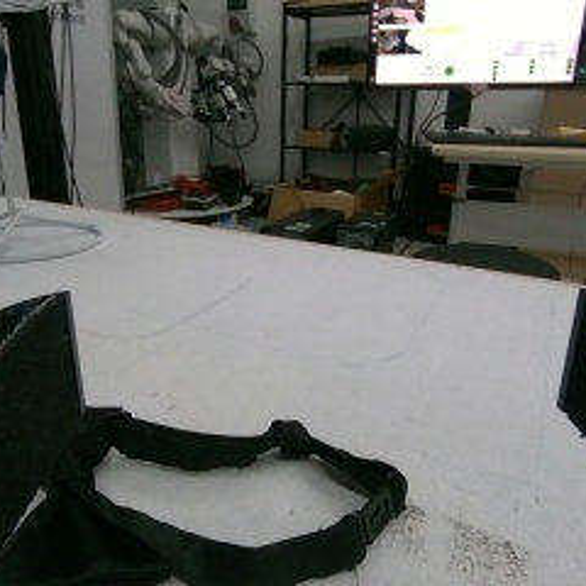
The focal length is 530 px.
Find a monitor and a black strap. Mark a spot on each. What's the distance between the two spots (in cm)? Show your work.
Monitor: pixel (448, 42), depth ≈ 159.1 cm
Black strap: pixel (86, 540), depth ≈ 15.1 cm
Difference across the image ≈ 102.2 cm
Depth difference = 159.1 - 15.1 = 144.0 cm
Straight-line distance = sqrt(difference across the image^2 + depth difference^2) = sqrt(102.2^2 + 144.0^2) = 176.6 cm
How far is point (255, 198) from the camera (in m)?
3.363
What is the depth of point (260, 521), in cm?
17.7
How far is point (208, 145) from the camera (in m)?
3.601
